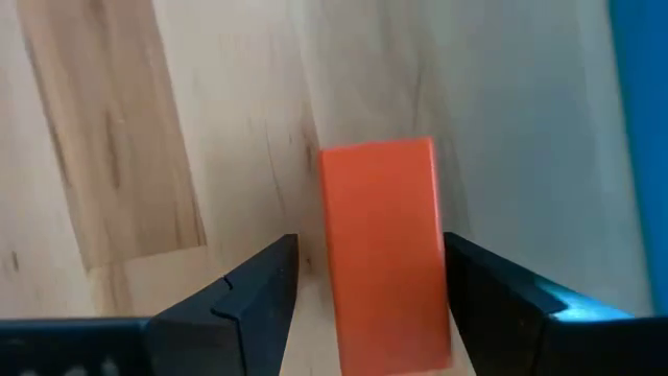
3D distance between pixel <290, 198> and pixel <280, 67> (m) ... 0.04
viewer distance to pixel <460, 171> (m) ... 0.11
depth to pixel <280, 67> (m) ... 0.11
